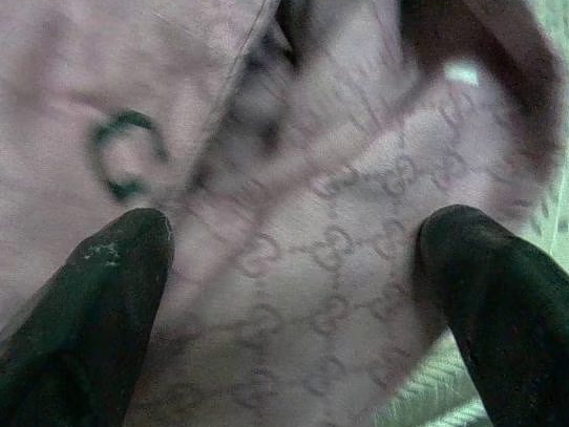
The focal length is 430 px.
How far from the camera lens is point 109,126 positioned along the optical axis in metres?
0.11

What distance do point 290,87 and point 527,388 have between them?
0.08 metres

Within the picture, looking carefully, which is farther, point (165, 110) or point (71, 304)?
point (165, 110)

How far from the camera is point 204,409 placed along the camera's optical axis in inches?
3.55

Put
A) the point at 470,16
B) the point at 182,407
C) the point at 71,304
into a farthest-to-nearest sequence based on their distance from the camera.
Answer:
the point at 470,16, the point at 182,407, the point at 71,304

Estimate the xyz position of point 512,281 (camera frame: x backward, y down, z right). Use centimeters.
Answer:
(-6.9, 1.1, 3.7)

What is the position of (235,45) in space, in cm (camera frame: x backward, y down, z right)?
(-10.9, -4.4, -1.3)

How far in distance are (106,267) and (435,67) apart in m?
0.09

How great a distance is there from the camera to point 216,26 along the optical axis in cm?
10.9

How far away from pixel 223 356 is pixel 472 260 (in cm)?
5.4

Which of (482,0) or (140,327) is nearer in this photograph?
(140,327)

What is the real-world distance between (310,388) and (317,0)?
95 mm

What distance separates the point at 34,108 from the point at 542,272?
115 mm

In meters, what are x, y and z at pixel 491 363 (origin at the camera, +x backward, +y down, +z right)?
(-0.075, 0.026, 0.036)

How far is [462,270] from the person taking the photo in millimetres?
84

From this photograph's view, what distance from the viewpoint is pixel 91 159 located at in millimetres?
105

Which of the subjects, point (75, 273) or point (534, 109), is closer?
point (75, 273)

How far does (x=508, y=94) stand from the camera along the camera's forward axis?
109mm

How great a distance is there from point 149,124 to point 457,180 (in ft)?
0.26

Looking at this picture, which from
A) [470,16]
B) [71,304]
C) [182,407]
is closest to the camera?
[71,304]

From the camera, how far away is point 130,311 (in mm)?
75

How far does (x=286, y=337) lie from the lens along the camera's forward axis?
93 millimetres

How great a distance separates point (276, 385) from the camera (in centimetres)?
9.2
